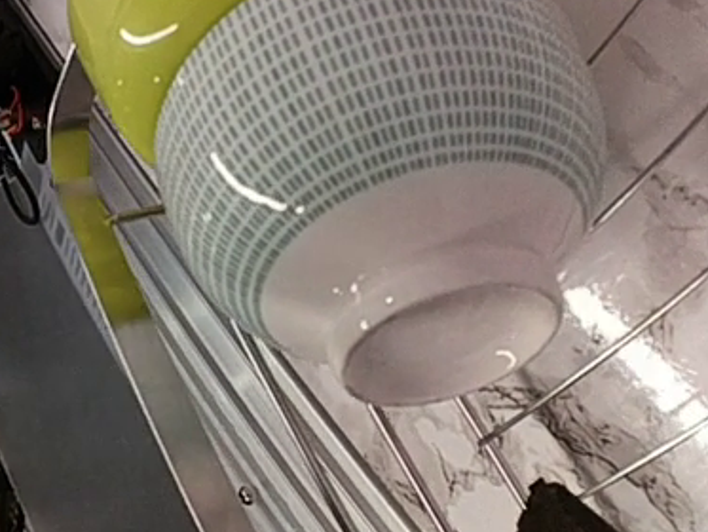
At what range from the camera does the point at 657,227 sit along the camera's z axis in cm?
17.6

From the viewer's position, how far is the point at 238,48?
0.117 m

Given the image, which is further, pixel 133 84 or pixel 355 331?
pixel 133 84

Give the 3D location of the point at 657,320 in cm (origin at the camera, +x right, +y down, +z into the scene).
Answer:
(9.0, 1.7, 18.0)

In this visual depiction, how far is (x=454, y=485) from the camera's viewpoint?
0.237m

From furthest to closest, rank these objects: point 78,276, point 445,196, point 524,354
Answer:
1. point 78,276
2. point 524,354
3. point 445,196

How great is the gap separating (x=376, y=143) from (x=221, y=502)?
9.9 cm

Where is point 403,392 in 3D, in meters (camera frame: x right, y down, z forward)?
(0.011, 0.027, 0.138)

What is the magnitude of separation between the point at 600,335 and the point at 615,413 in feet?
0.082

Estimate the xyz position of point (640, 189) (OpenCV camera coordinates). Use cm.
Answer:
(8.4, -2.1, 17.8)

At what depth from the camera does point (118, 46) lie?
0.441ft

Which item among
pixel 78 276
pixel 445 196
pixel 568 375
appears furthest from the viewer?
pixel 78 276

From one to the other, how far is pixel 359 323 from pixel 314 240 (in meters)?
0.017

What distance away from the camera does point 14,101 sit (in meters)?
0.459

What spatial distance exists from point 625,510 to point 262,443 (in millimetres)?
181

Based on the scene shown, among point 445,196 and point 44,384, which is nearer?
point 445,196

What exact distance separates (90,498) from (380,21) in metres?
0.496

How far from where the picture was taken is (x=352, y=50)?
0.359 ft

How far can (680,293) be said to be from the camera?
174 millimetres

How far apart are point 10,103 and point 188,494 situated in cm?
43.7

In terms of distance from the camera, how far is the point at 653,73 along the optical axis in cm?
17.0

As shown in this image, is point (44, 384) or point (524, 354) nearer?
point (524, 354)

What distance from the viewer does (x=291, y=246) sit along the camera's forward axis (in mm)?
118
